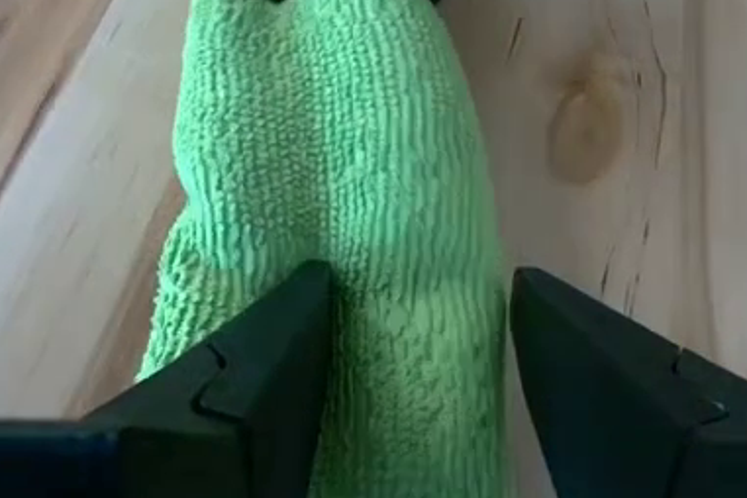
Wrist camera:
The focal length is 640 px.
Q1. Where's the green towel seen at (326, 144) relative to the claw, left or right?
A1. My answer: left.

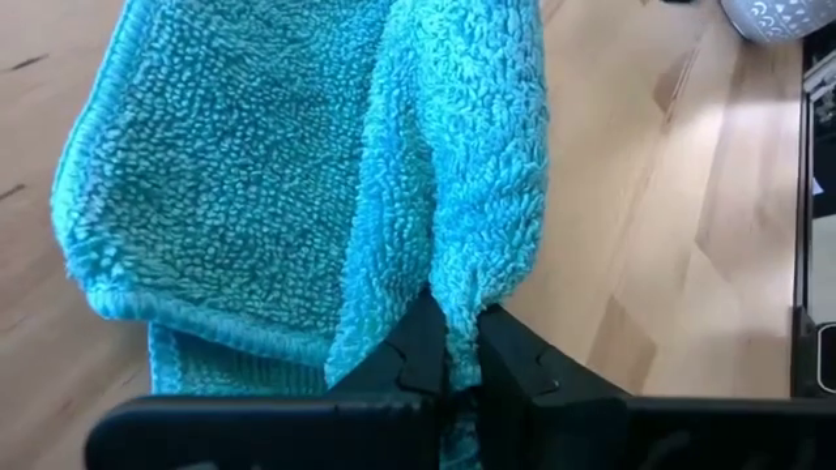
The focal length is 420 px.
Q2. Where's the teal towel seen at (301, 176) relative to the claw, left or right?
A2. My answer: left.

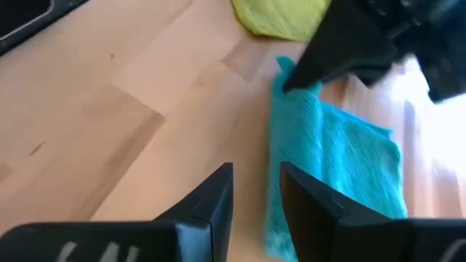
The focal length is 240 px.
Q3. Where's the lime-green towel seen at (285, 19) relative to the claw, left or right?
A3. My answer: right.

